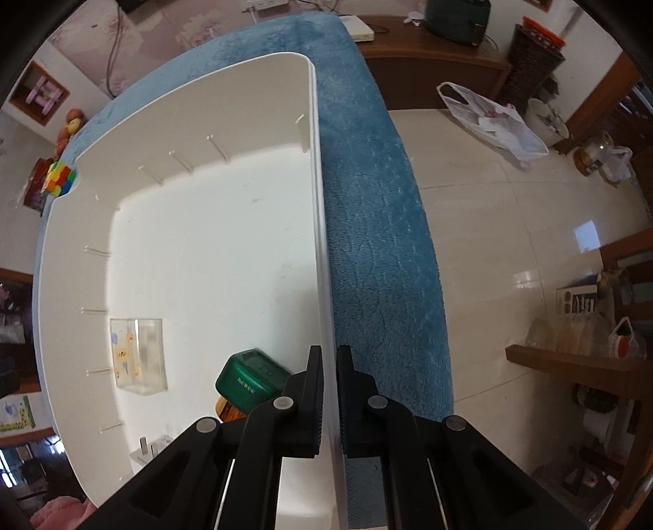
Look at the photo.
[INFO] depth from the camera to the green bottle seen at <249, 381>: 11.8cm
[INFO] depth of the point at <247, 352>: 13.7cm
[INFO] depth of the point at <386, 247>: 15.2cm
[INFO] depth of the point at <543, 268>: 74.4cm
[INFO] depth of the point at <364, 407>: 7.8cm
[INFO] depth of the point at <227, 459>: 6.2cm
